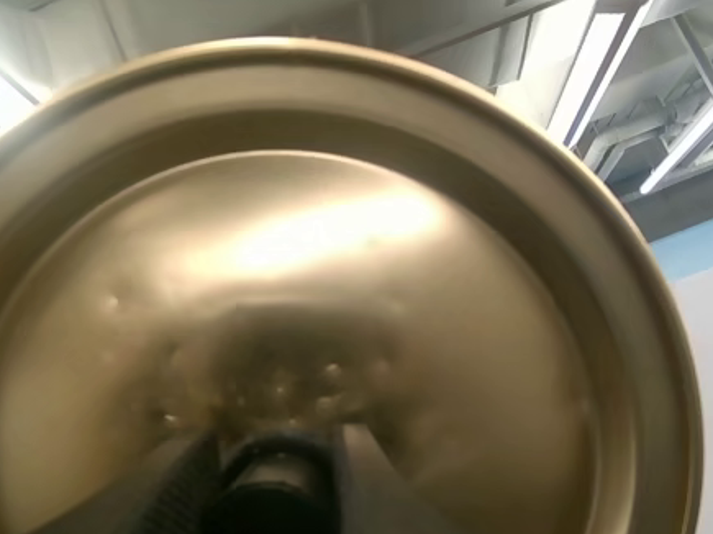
Operator: Distance of the spot at pixel [576, 208] from the lens?
Robot: Looks like 0.5 feet.
Operator: For the spot at pixel [644, 171] and the spot at pixel [267, 526], which is farther from the camera?
Robot: I'd go with the spot at pixel [644, 171].
Operator: Determine whether the spot at pixel [464, 48] is positioned farther from the camera than the spot at pixel [277, 22].
Robot: Yes.
Operator: From the camera, how far is the spot at pixel [577, 95]?
Robot: Approximately 9.6 feet.
Operator: The spot at pixel [518, 31] is how far from the camera?
Robot: The camera is 8.3 feet from the spot at pixel [518, 31].
Operator: What is the Euclidean distance between the spot at pixel [277, 22] and the spot at pixel [267, 526]?
Robot: It's about 6.9 feet.
